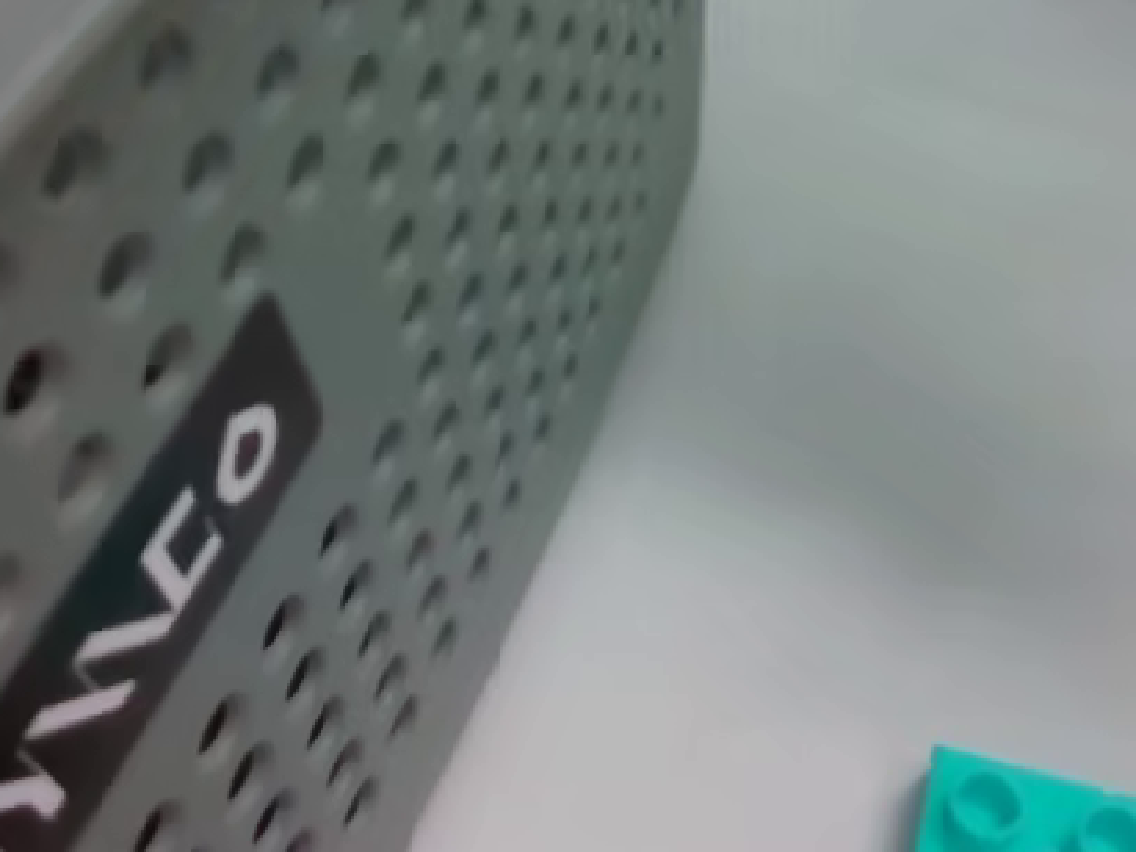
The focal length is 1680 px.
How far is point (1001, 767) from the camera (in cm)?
21.4
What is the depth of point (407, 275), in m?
0.16
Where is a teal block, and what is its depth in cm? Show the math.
Pixel: (988, 803)
Opposite edges: (927, 799), (1134, 799)
Size in pixels = 1134 - 927 = 207 px
Real size ≈ 2.6 cm
Distance = focal length × real size / size in pixels = 1680 × 2.6 / 207 = 21.1 cm
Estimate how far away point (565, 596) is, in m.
0.24
